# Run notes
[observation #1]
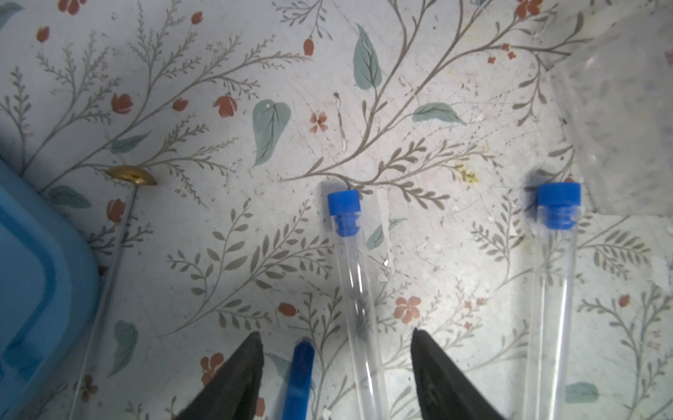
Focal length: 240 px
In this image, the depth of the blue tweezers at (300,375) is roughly twelve centimetres.
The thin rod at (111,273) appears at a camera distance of twelve centimetres.
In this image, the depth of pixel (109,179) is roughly twelve centimetres.
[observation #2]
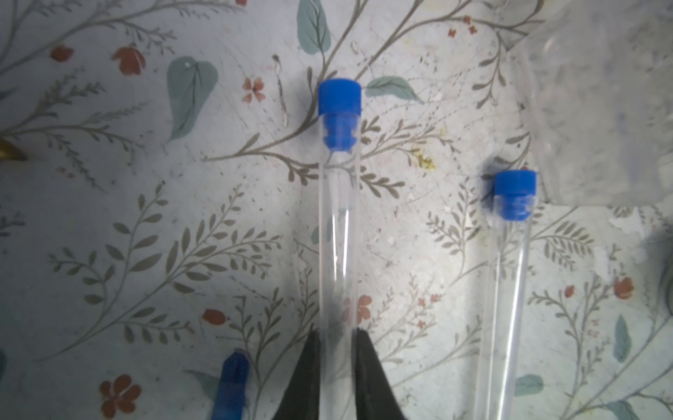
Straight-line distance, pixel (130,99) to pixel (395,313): fourteen centimetres.
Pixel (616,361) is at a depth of thirteen centimetres.
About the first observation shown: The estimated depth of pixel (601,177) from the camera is twelve centimetres.
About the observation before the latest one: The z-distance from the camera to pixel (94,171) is twelve centimetres.
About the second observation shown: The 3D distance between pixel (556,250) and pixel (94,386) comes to twenty-two centimetres.
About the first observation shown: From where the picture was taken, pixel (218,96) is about twelve centimetres away.
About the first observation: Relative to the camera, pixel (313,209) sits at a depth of twelve centimetres.
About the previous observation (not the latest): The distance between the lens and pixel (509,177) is twelve centimetres.
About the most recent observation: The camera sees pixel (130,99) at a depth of ten centimetres.
